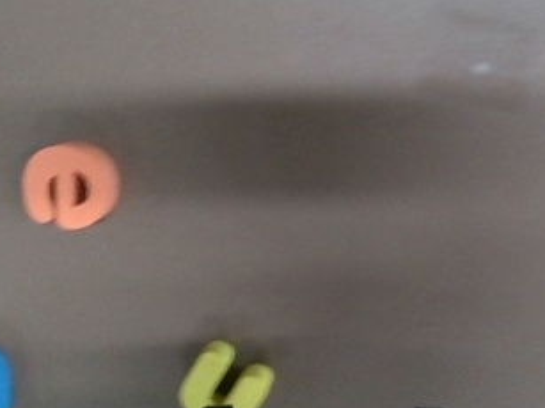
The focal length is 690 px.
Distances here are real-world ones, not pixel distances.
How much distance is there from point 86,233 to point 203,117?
54 millimetres

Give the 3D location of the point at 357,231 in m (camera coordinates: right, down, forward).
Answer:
(0.026, 0.008, 0.205)

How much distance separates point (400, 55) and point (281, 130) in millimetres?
40

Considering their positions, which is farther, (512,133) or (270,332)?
(270,332)

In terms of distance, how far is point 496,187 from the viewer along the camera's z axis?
19.3 centimetres

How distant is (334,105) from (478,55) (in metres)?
0.04

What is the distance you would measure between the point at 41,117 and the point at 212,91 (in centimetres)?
5.3

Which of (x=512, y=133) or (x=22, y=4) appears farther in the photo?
(x=22, y=4)

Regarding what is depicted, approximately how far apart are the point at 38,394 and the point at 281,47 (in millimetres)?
144

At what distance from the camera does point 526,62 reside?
0.18 m

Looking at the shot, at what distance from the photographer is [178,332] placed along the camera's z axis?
22.7 cm

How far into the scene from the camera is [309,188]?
0.671 feet

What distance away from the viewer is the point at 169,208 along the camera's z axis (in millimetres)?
216

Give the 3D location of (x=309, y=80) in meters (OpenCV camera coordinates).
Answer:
(0.011, -0.035, 0.196)

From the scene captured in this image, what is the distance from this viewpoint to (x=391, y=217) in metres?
0.20

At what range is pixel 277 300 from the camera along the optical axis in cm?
21.6

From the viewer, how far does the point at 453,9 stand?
183 mm

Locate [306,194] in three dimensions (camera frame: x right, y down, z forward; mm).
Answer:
(10, -3, 205)

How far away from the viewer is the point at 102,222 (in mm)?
222

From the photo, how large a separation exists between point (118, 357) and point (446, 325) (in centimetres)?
10.7
